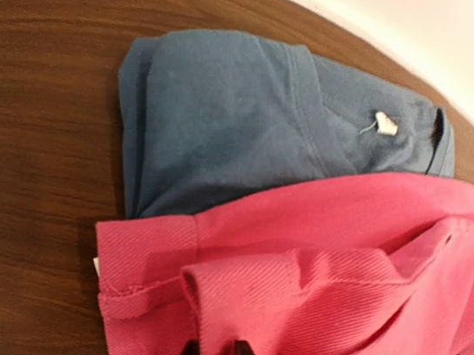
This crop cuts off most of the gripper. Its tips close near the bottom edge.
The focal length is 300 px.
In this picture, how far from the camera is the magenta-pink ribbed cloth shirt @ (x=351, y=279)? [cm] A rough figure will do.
11 cm
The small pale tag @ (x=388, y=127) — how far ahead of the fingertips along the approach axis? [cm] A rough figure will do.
13 cm
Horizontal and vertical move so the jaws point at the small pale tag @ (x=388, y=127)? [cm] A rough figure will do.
12 cm to the right; 6 cm up
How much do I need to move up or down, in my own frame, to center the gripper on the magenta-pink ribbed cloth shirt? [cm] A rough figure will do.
1 cm up
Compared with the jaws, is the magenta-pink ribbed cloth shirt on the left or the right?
right
